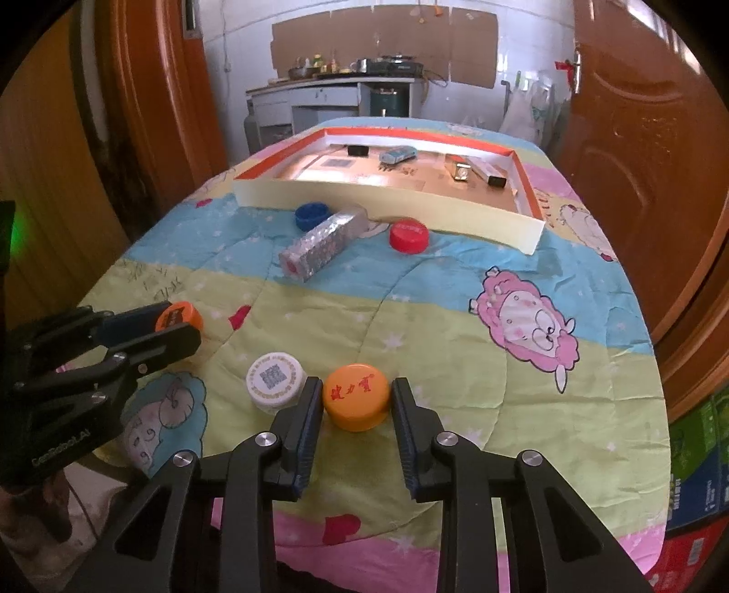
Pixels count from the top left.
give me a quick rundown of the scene A black gripper holds an orange round cap with red marks over a table covered in a colourful sheep-print cloth. Other caps and a silvery block lie nearby, with a shallow orange-rimmed box holding small items behind them. Wooden doors frame the table, and a counter with cookware is in the background.
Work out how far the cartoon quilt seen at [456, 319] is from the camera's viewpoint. Around 15.8 centimetres.
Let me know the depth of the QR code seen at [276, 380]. 12.6 centimetres.
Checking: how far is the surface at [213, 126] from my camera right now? The surface at [213, 126] sits about 31.7 centimetres away.
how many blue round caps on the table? There is one blue round cap on the table.
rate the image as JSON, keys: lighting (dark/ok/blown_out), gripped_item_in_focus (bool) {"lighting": "ok", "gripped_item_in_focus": true}
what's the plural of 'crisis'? Crises
